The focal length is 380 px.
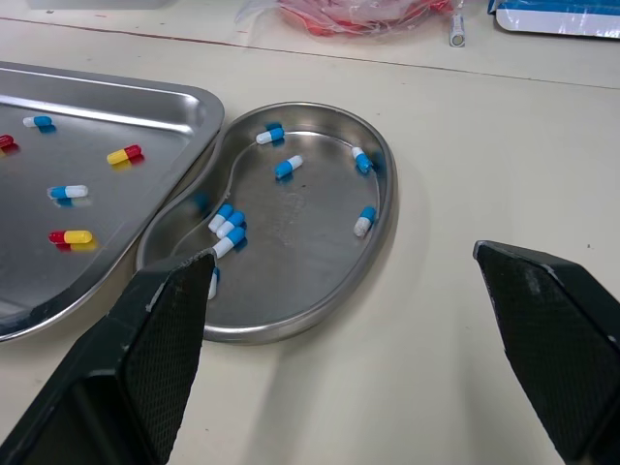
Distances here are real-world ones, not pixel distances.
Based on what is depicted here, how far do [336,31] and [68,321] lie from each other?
0.338 m

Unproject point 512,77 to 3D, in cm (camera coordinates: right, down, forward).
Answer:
(17.1, -13.0, 31.6)

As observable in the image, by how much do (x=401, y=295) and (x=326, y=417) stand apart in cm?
6.6

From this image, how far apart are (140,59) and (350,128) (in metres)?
0.241

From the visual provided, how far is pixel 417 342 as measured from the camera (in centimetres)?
16.6

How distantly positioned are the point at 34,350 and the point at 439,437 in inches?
7.04

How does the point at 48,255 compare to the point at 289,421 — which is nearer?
the point at 289,421

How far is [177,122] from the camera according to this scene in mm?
285

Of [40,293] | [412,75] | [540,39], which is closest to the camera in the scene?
[40,293]

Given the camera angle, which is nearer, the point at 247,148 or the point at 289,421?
the point at 289,421

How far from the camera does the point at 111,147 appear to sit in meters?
0.277

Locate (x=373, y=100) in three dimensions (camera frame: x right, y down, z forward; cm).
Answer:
(5.0, -10.4, 29.9)

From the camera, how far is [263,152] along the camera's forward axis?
25.6 cm

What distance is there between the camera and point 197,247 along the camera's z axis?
20.4 centimetres

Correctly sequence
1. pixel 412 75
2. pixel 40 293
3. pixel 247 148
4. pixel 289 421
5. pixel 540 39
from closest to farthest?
pixel 289 421 → pixel 40 293 → pixel 247 148 → pixel 412 75 → pixel 540 39

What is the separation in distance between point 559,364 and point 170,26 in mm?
472

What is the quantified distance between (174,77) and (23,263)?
204mm

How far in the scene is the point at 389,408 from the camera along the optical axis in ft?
0.491

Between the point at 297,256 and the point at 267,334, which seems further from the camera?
the point at 297,256

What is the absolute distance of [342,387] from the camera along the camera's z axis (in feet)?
0.510

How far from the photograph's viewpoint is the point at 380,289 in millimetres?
185

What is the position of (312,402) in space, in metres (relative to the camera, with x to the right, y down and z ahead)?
(0.001, 0.069, 0.153)

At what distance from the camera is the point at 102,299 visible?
0.181 meters
